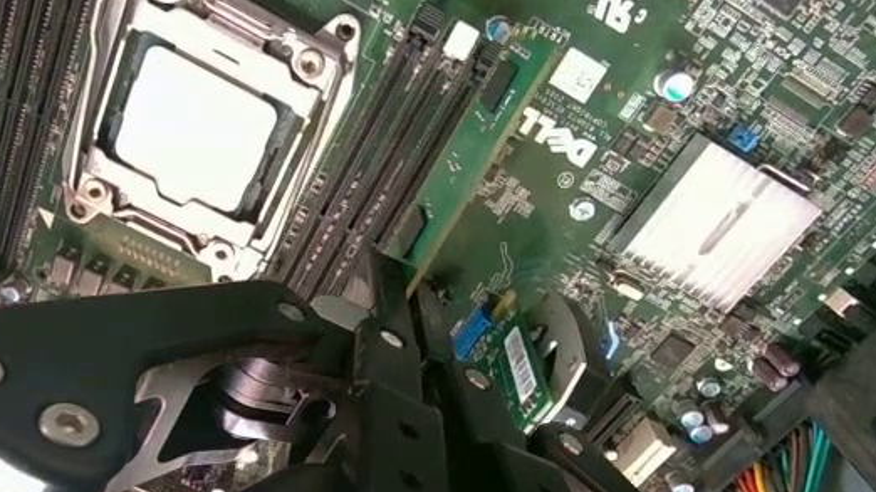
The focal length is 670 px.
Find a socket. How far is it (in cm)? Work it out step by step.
Pixel: (212, 109)
Edge pixels: (82, 74), (320, 160)
Span in the image = sqrt((320 - 82)^2 + (160 - 74)^2) = 253 px
True span ≈ 7.8 cm
Depth = focal length * true span / span in the image = 670 * 7.8 / 253 = 20.7 cm
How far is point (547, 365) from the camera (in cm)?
18.8
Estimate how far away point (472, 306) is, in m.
0.238
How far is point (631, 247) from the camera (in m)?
0.209
